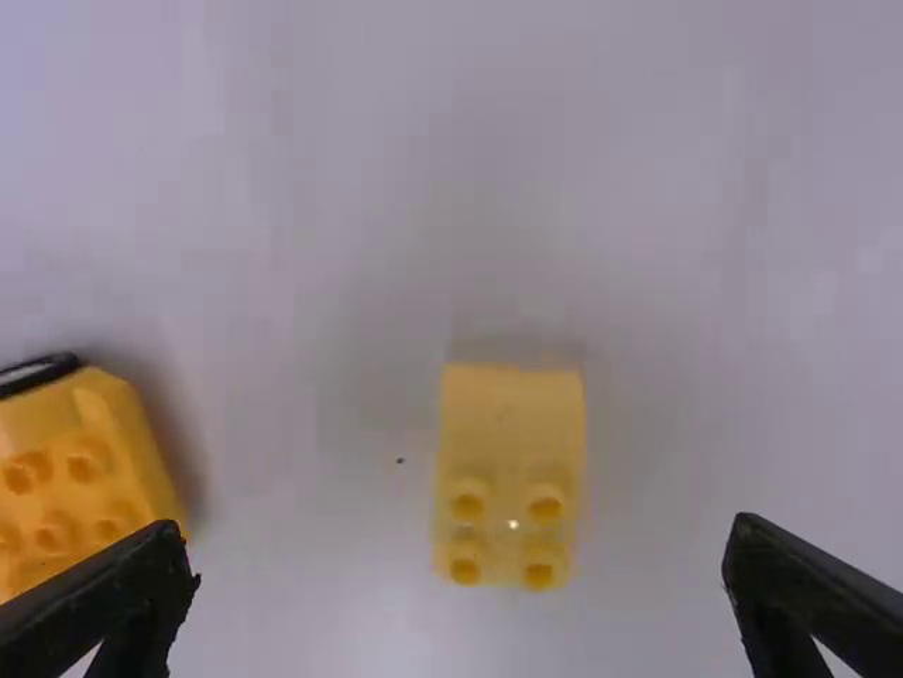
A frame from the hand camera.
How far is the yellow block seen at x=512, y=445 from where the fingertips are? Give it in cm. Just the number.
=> 3.1
